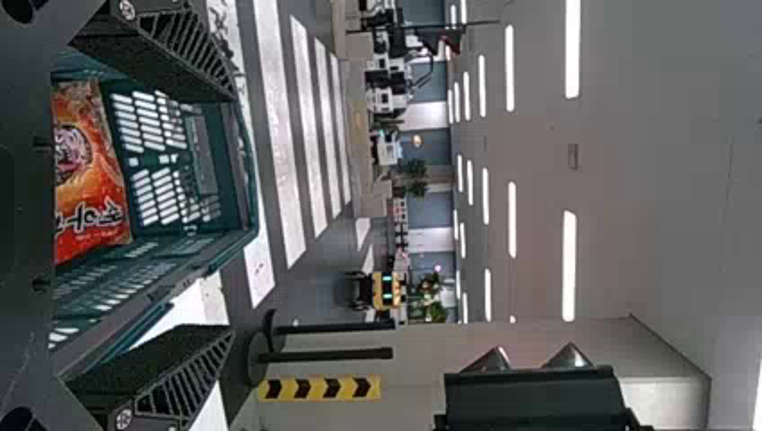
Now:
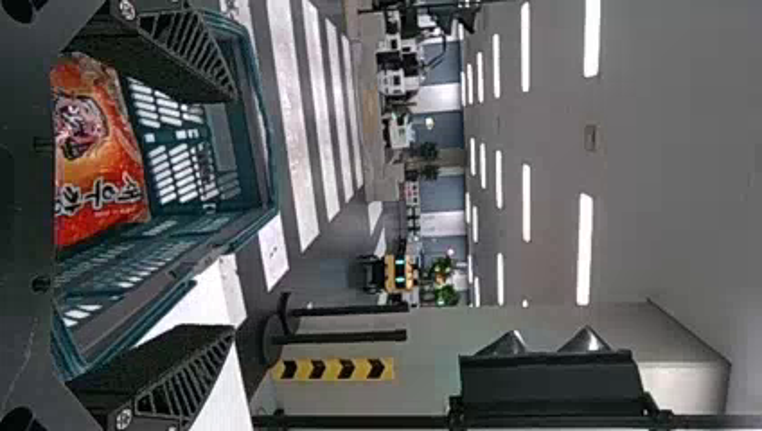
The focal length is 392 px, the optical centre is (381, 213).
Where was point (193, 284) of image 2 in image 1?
[170, 306]
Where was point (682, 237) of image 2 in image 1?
[661, 254]
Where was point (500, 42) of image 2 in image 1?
[485, 63]
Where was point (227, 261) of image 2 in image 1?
[210, 278]
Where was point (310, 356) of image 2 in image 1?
[295, 375]
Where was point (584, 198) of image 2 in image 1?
[568, 215]
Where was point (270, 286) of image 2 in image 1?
[255, 303]
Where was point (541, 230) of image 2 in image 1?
[527, 246]
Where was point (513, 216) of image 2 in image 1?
[499, 232]
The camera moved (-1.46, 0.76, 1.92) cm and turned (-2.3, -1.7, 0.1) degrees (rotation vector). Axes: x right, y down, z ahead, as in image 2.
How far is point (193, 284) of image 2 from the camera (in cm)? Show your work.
Same point in image 1: (170, 306)
Lens distortion: small
Without the rotation = (170, 306) rotated by (2.3, 1.7, -0.1) degrees = (187, 289)
Disparity in x = 187 - 193 = -6 px, too small to triangulate
Depth ≈ 28.6 cm
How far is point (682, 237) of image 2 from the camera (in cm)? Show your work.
Same point in image 1: (661, 254)
Lens distortion: small
Without the rotation = (661, 254) rotated by (2.3, 1.7, -0.1) degrees = (678, 238)
Disparity in x = 678 - 682 = -4 px, too small to triangulate
Depth ≈ 252.5 cm
